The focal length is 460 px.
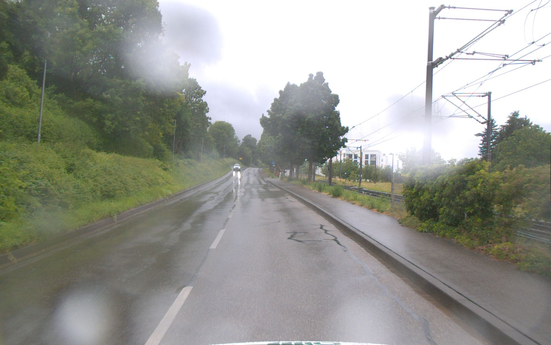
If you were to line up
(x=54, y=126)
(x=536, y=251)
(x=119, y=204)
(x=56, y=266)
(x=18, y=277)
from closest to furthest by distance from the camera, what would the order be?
(x=536, y=251) < (x=18, y=277) < (x=56, y=266) < (x=119, y=204) < (x=54, y=126)

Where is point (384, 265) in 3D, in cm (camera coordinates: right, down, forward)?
(177, 154, 780)

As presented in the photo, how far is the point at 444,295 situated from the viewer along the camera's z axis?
5.67 m

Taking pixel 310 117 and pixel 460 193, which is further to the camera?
pixel 310 117

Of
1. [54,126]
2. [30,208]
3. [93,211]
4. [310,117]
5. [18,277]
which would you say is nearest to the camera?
[18,277]

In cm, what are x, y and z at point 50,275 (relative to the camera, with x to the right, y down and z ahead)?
(-454, 198, 915)

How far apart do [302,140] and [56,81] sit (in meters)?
21.4

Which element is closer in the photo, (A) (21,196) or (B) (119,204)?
(A) (21,196)

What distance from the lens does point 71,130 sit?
31.4 metres

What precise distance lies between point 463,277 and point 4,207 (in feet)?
27.6

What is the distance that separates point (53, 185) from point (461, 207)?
32.5ft

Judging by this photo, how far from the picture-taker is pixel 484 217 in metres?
9.06

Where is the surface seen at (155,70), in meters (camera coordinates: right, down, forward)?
(-11.61, -8.88, 43.37)

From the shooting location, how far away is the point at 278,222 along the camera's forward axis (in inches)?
564

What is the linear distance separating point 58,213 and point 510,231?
965cm

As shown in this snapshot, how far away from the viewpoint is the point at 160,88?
135 feet

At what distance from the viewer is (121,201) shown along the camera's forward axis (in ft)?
54.5

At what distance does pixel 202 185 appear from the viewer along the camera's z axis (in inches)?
1643

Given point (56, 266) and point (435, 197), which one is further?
point (435, 197)

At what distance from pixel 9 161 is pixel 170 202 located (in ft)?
37.3

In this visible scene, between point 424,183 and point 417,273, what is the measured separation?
5.62 meters

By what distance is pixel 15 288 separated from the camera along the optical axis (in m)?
7.81

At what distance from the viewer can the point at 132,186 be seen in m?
19.3
